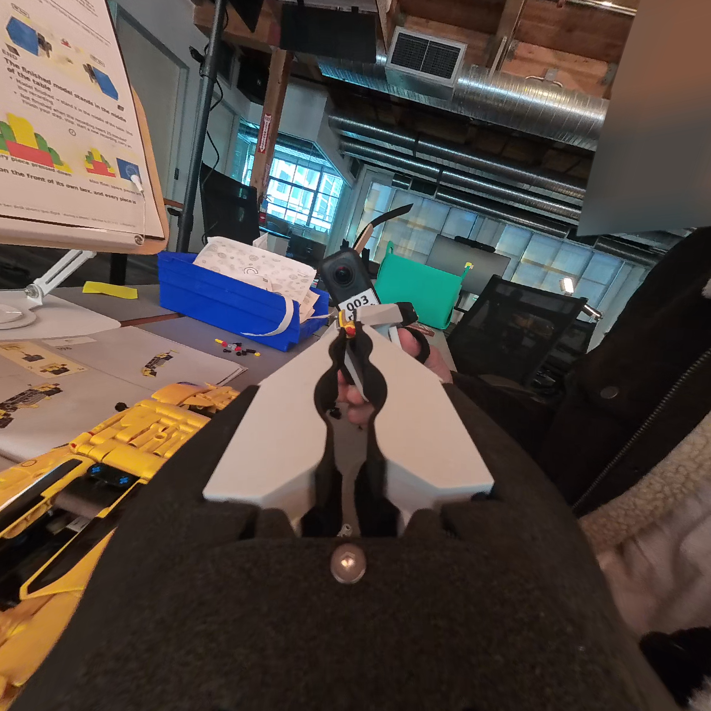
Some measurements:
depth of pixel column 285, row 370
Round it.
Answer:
10 cm
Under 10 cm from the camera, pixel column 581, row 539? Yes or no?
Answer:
yes
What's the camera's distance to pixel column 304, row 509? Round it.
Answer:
7 cm
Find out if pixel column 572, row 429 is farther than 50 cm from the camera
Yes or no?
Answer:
no
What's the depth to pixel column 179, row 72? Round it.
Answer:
390 cm
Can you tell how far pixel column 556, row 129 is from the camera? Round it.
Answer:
293 cm
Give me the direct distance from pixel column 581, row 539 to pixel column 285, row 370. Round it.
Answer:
9 cm
